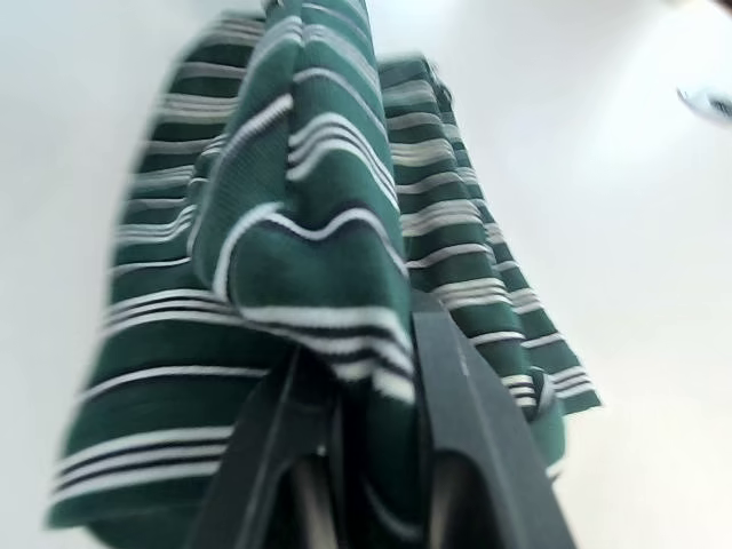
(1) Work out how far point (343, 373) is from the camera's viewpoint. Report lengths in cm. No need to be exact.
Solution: Roughly 6 centimeters.
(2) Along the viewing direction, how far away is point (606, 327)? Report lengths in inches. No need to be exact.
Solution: Depth: 6 inches.
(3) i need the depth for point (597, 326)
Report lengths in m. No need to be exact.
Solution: 0.15 meters.
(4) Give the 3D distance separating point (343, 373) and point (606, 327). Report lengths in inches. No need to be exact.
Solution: ~6 inches
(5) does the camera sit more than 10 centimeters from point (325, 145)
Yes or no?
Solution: No.
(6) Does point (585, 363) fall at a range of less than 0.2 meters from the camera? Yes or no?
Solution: Yes.
